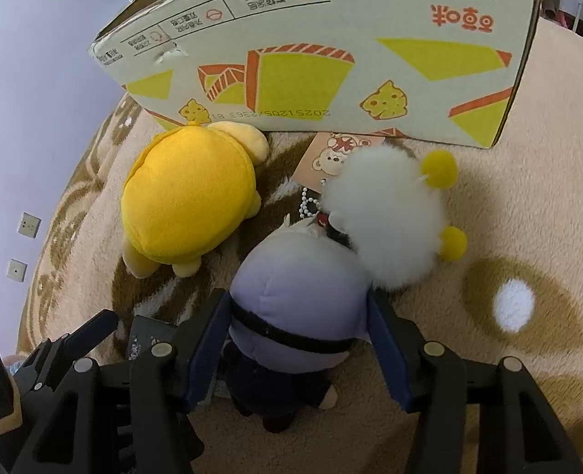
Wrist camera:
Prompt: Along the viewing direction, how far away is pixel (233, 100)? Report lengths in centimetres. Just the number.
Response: 15.4

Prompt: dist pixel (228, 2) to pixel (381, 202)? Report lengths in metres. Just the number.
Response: 0.103

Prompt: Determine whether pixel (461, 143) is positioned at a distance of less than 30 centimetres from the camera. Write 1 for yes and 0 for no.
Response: 1

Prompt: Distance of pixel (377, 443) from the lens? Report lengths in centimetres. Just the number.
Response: 11.4

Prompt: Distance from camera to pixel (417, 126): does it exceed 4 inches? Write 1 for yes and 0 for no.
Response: 1

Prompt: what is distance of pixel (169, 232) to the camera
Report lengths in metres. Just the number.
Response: 0.144

